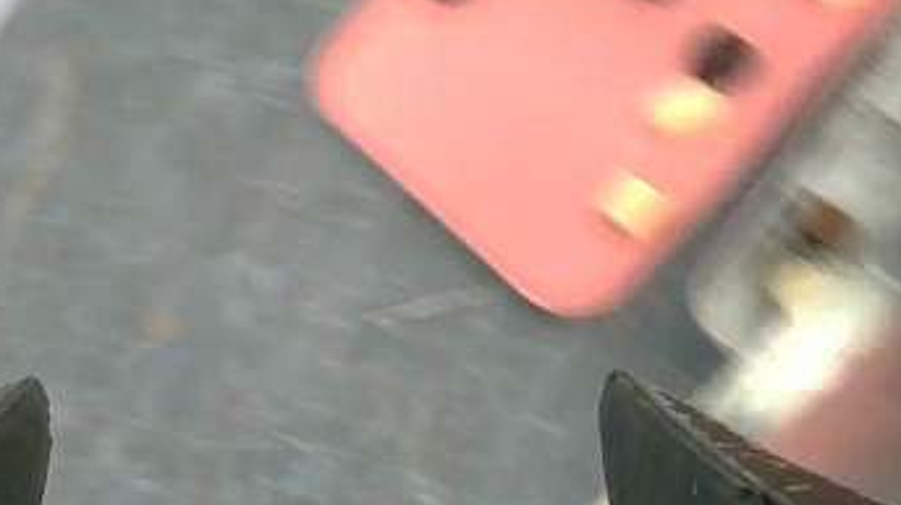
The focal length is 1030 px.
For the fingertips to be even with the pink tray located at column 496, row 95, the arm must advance 34.2 cm.
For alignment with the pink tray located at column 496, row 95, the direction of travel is right.
